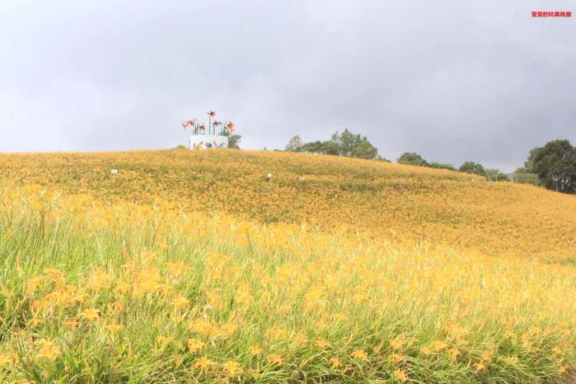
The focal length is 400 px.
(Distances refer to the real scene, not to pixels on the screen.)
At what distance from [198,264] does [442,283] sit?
8.06 feet

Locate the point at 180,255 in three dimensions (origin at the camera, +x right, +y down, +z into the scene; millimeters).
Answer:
(-1000, 589, 3748)

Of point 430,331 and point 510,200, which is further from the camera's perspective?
point 510,200

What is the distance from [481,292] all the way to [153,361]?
3.73m

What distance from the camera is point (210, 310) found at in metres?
2.81

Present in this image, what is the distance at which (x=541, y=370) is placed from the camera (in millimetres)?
4136

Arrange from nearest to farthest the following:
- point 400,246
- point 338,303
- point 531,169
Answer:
1. point 338,303
2. point 400,246
3. point 531,169

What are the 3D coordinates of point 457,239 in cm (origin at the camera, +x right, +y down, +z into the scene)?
(694, 195, 1642)

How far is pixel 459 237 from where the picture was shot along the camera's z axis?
16820 millimetres

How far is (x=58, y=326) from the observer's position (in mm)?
2364

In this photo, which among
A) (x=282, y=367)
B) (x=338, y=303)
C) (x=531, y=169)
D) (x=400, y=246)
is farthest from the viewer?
(x=531, y=169)

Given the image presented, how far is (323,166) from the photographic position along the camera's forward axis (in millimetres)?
28092

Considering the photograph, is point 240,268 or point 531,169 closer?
point 240,268

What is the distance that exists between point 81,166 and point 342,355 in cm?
2224

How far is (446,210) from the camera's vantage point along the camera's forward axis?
21.3m

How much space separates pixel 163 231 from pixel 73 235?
0.85 m

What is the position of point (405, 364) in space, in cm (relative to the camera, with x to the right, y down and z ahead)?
(89, 132, 306)

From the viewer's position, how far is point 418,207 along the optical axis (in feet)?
69.8

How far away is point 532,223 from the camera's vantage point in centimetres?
2041

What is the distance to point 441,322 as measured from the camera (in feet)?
11.5

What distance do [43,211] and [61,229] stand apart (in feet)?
1.88

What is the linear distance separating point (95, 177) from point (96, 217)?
56.0ft

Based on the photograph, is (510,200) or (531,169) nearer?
(510,200)
